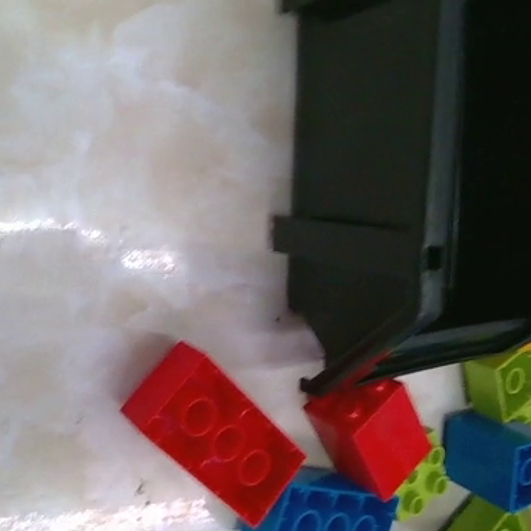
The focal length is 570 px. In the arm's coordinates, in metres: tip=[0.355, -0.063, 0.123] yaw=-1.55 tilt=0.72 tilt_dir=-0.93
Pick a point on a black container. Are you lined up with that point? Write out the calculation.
Black container: at (514, 88)
Spot straight below the gripper: (76, 322)
Offset right in the image ≈ 0.166 m
Offset up in the image ≈ 0.086 m
Image right, in the arm's axes = (cos(yaw), sin(yaw)) = (cos(-1.55), sin(-1.55)) = (0.021, -1.000)
Image up, in the arm's axes = (-sin(yaw), cos(yaw)) = (1.000, 0.021)
Move = offset right * image right + offset up * image up = 0.166 * (0.021, -1.000) + 0.086 * (1.000, 0.021) = (0.089, -0.164) m
Target = tip + move = (0.355, -0.063) + (0.089, -0.164) = (0.444, -0.227) m
Length of the move = sqrt(0.089^2 + (-0.164)^2) = 0.187 m
Lined up (within 0.02 m)? 0.187 >= 0.02, so no
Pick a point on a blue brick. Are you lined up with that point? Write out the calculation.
Blue brick: at (326, 523)
Spot straight below the gripper: (76, 322)
Offset right in the image ≈ 0.088 m
Offset up in the image ≈ -0.087 m
Image right, in the arm's axes = (cos(yaw), sin(yaw)) = (cos(-1.55), sin(-1.55)) = (0.021, -1.000)
Image up, in the arm's axes = (-sin(yaw), cos(yaw)) = (1.000, 0.021)
Move = offset right * image right + offset up * image up = 0.088 * (0.021, -1.000) + (-0.087) * (1.000, 0.021) = (-0.085, -0.090) m
Target = tip + move = (0.355, -0.063) + (-0.085, -0.090) = (0.270, -0.153) m
Length of the move = sqrt((-0.085)^2 + (-0.090)^2) = 0.124 m
Lined up (within 0.02 m)? 0.124 >= 0.02, so no
